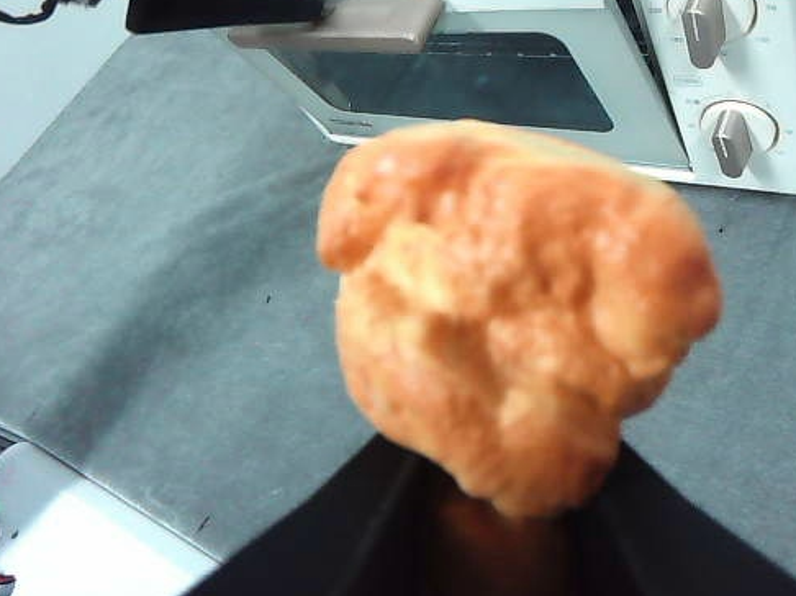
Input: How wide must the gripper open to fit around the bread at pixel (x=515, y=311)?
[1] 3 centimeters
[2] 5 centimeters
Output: 2
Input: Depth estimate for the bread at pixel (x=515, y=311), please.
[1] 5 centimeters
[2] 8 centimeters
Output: 2
